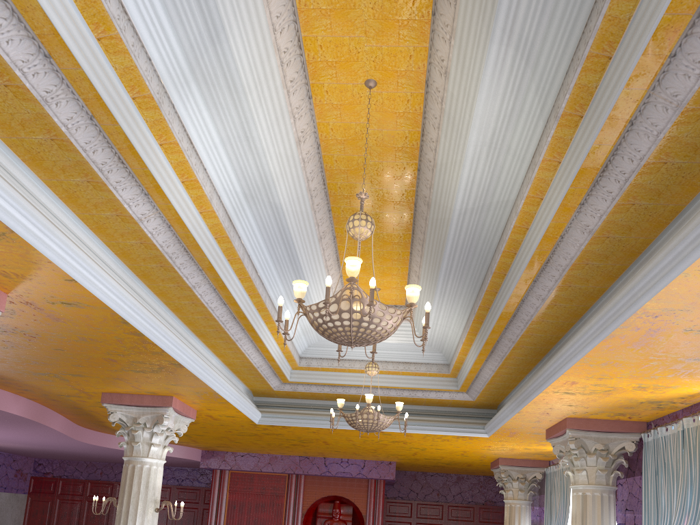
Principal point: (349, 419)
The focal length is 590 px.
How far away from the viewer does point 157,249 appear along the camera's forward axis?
492cm

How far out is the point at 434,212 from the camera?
18.6ft

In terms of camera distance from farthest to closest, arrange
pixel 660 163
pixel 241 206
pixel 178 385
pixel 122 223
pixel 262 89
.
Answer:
1. pixel 178 385
2. pixel 241 206
3. pixel 122 223
4. pixel 262 89
5. pixel 660 163

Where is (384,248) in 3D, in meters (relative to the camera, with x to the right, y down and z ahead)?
(0.42, -2.08, 7.09)

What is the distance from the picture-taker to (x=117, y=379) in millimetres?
7458

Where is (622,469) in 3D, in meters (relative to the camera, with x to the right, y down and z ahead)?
(4.03, 0.73, 8.65)

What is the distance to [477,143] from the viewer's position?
432 cm

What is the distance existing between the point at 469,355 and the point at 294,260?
9.71 feet

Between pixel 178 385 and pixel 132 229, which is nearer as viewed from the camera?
pixel 132 229

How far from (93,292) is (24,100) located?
152 cm

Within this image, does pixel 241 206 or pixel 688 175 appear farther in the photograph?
pixel 241 206

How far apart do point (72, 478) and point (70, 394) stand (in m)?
9.95

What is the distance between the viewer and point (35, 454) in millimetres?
16408

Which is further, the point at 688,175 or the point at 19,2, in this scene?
the point at 688,175

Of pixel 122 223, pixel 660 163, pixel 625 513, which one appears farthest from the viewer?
pixel 625 513

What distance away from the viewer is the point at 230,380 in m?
8.89

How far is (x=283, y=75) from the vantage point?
13.7 feet

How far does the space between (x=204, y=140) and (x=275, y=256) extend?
2.07m

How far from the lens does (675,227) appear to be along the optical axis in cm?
401

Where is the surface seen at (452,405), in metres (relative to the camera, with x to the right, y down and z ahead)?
(1.80, -0.26, 10.25)

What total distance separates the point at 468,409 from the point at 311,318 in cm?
684

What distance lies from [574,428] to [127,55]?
6.65m

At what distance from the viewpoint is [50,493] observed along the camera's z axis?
17.4 meters
